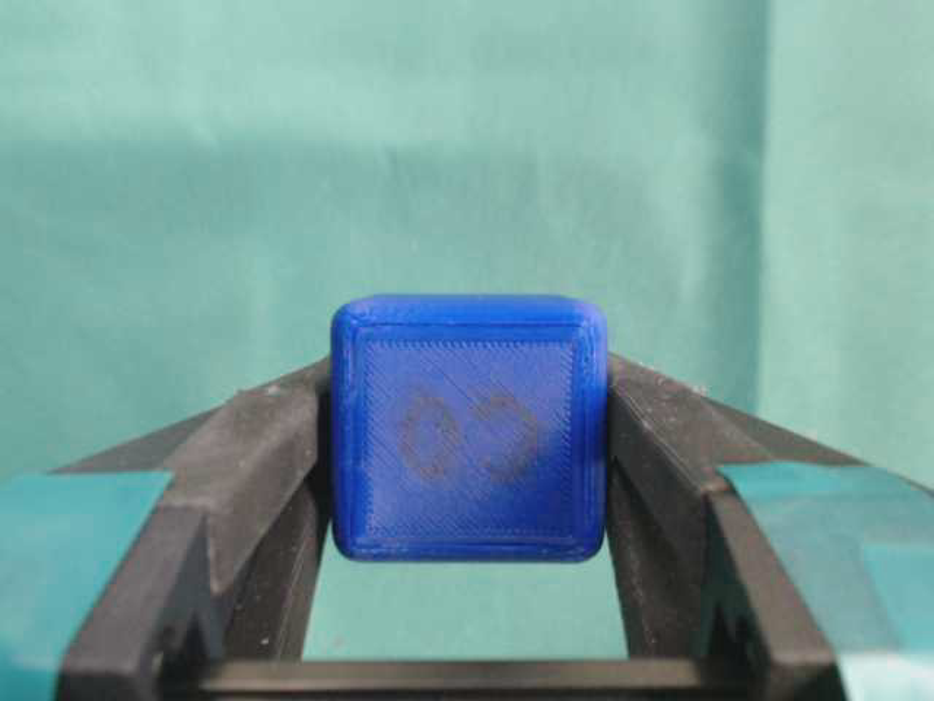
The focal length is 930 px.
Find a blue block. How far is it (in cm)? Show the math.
Location: (469, 431)
Edge pixels: (332, 428), (604, 428)
Apparent size = 604 − 332 = 272 px
True size ≈ 3.9 cm
Depth = focal length × true size ÷ apparent size = 930 × 3.9 ÷ 272 = 13.3 cm
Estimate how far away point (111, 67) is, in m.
0.270
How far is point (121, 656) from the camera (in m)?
0.072
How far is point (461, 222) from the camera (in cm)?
27.3
